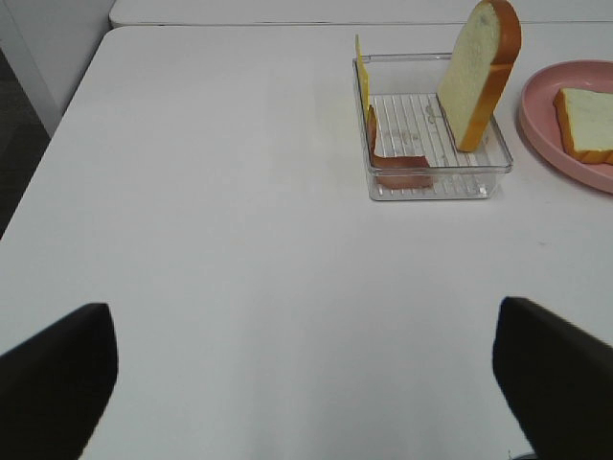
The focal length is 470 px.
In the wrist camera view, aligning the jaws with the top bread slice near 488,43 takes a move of 179 millimetres to the right and 59 millimetres up.
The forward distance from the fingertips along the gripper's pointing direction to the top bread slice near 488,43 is 371 millimetres.
